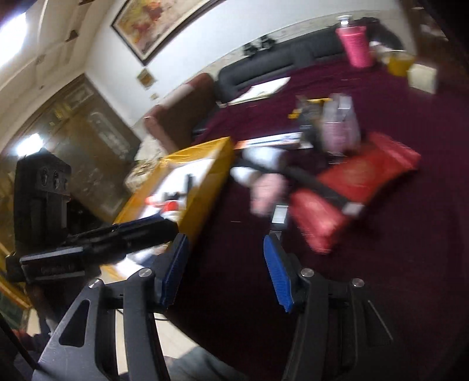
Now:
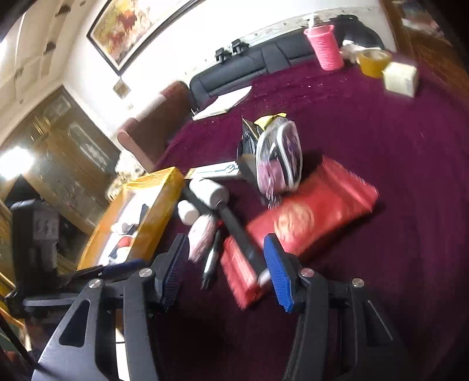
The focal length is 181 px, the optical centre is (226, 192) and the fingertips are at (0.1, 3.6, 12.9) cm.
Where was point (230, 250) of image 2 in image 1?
[300, 201]
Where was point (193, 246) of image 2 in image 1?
[257, 201]
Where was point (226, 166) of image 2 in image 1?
[281, 137]
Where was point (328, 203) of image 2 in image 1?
[383, 161]
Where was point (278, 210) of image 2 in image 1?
[346, 166]
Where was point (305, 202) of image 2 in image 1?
[366, 160]
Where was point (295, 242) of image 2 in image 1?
[364, 188]
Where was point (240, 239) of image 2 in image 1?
[314, 188]
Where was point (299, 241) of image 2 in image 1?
[367, 188]
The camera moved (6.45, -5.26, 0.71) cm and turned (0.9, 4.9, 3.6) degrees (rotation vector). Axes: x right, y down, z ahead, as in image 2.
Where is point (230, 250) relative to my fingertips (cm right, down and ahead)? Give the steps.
Match in image 1: (300, 201)
Lens distortion: too large to triangulate
Depth ≈ 18.3 cm
Right of the camera ≈ 0.4 cm
Down from the camera ≈ 6.2 cm
Offset = (right, down, depth) - fingertips = (0.4, 6.2, 18.3) - (0.1, 3.6, 12.9) = (0.3, 2.6, 5.4) cm
Between the fingers? no
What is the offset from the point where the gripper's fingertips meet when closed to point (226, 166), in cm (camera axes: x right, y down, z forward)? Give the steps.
Match in image 1: (281, 137)
Lens distortion: too large to triangulate
Depth ≈ 28.6 cm
Right of the camera = (x - centre x) · depth / focal length = (226 - 226) · 28.6 / 181 = 0.0 cm
Down from the camera = (y - centre y) · depth / focal length = (166 - 192) · 28.6 / 181 = -4.1 cm
Offset = (right, down, depth) - fingertips = (0.0, -4.1, 28.6) - (0.1, 3.6, 12.9) = (-0.1, -7.7, 15.7) cm
Between the fingers? no
